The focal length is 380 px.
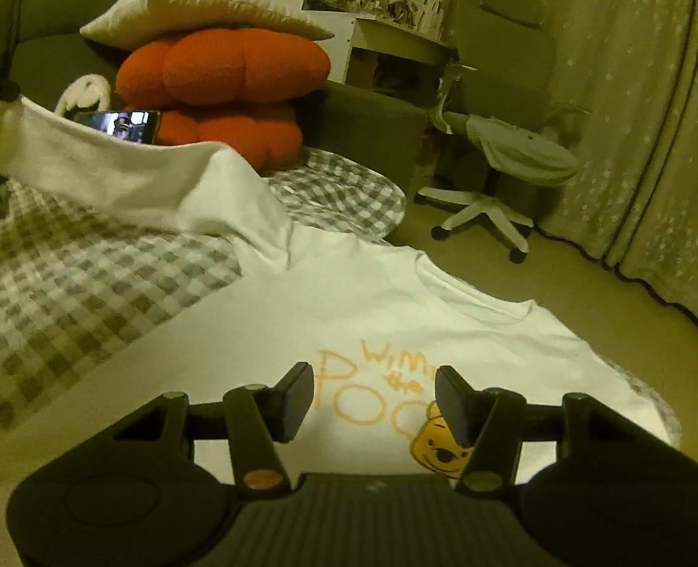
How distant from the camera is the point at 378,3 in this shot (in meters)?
1.415

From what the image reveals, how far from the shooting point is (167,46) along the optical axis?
430 mm

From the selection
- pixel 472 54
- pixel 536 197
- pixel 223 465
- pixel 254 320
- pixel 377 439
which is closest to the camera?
pixel 223 465

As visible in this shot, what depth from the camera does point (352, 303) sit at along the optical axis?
332mm

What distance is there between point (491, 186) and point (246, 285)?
139.5 cm

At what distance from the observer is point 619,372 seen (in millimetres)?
324

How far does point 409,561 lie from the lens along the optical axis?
0.130 feet

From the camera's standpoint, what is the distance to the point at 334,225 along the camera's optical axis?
461 millimetres

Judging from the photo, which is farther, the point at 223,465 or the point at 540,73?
the point at 540,73

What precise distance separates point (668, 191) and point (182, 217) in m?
1.780

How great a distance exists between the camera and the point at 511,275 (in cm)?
128.8

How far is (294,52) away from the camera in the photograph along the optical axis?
1.646 feet

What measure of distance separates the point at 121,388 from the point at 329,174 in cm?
53.4

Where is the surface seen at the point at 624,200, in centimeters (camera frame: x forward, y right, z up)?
(133.0, 123.2, 37.6)

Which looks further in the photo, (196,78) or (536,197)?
(536,197)

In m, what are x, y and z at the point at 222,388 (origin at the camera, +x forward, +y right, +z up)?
(0.236, -0.086, -0.070)

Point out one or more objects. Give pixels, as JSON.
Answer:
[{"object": "sleeve", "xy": [108, 163]}]

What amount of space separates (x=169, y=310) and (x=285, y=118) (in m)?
0.422
